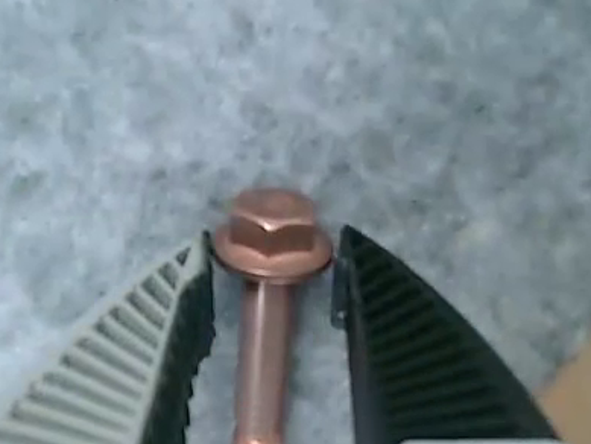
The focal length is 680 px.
What distance is the copper bolt @ [259, 391] from the camera at? Report lengths in mm.
123
How far back from the lens is the spot at pixel [271, 317]? Report lengths in mm.
119
If I'm looking through this camera, how far away is the spot at pixel [15, 275]? Report lengths in mm.
121
Relative to the camera, is the spot at pixel [123, 414] farther off than the spot at pixel [570, 186]?
No
Could you check if the spot at pixel [132, 437] is closer to the camera than 44 millimeters?
No
Please compute the straight-line distance between the spot at pixel [123, 414] and the spot at pixel [132, 437]. Report lengths in mm.
4
